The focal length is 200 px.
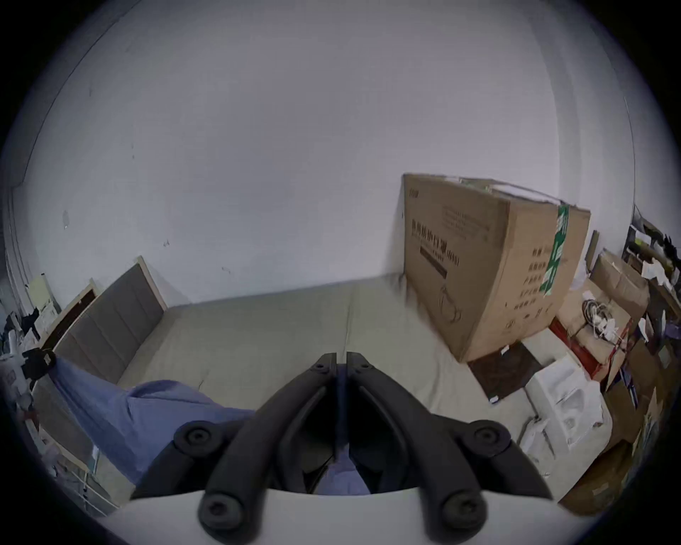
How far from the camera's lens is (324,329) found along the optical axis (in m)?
0.740

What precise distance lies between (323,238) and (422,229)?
443mm

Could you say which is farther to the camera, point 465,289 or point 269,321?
point 269,321

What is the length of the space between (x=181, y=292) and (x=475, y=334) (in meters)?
1.425

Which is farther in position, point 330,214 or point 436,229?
point 330,214

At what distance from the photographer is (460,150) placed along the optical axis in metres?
0.747

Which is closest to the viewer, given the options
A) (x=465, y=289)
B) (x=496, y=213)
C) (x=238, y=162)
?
(x=496, y=213)

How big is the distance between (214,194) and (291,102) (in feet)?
1.708

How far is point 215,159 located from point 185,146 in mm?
190

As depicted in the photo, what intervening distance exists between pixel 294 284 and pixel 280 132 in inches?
28.38

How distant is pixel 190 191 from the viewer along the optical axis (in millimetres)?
724

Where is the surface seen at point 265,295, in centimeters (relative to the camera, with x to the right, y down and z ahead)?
(-39.0, 11.5, 100.1)

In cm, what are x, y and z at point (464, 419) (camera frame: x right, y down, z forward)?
(32.2, 38.2, 36.7)

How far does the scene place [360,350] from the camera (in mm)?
637

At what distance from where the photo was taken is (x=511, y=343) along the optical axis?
20.12 inches

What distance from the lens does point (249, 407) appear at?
47.2 centimetres

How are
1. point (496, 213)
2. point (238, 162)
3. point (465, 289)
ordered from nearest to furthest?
point (496, 213) < point (465, 289) < point (238, 162)

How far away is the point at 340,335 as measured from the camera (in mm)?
706

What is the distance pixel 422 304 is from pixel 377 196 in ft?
1.665

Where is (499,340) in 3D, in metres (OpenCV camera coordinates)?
(0.504, 0.215, 0.488)

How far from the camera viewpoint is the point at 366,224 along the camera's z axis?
908 mm

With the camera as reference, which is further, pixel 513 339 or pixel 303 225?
pixel 303 225

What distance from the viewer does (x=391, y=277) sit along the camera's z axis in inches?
39.42
